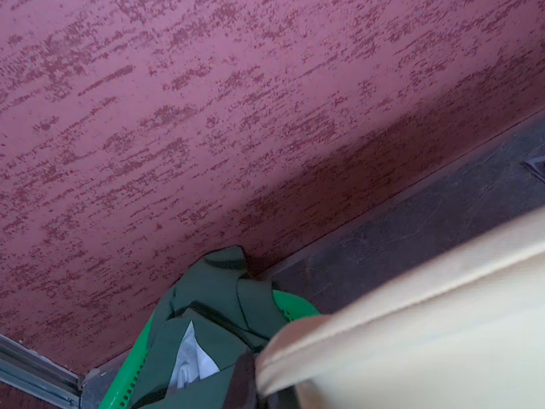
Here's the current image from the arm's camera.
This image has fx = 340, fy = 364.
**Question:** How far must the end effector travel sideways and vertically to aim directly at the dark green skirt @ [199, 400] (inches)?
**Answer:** left: 3 inches, down: 13 inches

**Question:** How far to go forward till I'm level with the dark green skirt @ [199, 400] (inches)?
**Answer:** 7 inches

